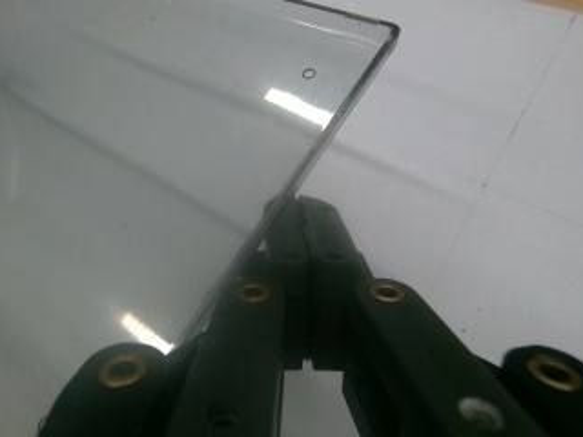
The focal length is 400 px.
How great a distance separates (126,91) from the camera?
0.196 meters

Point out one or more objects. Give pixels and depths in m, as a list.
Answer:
- lid pane [108,137]: 0.176 m

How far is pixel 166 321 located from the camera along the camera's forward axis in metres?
0.125

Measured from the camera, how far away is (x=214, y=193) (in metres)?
0.156

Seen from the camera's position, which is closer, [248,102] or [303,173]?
[303,173]

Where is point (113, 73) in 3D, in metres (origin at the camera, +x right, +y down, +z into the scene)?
(-0.095, -0.077, 0.205)

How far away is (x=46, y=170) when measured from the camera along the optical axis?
164 mm

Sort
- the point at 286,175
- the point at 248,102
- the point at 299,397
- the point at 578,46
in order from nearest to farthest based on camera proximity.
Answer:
the point at 299,397, the point at 286,175, the point at 248,102, the point at 578,46

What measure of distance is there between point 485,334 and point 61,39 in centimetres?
26.4

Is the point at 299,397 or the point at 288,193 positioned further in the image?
the point at 288,193

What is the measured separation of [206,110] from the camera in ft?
0.611

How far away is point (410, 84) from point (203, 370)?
0.594 ft

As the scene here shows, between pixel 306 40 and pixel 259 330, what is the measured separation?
198mm

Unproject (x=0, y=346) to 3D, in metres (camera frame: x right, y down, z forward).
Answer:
(-0.092, 0.041, 0.119)

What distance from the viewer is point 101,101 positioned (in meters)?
0.191

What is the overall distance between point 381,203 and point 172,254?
8.0cm

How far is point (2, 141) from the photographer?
0.572ft

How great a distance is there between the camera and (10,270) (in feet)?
0.443
